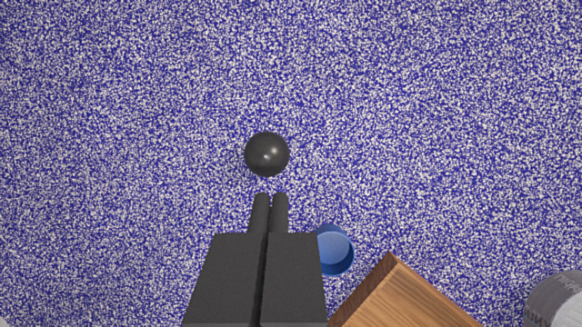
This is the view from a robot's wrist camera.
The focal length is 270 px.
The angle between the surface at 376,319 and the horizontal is 0°.
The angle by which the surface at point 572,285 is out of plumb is 0°.
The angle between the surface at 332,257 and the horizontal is 0°.
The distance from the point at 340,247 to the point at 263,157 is 11 cm.
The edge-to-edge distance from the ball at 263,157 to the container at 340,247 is 6 cm.
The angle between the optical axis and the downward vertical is 5°.
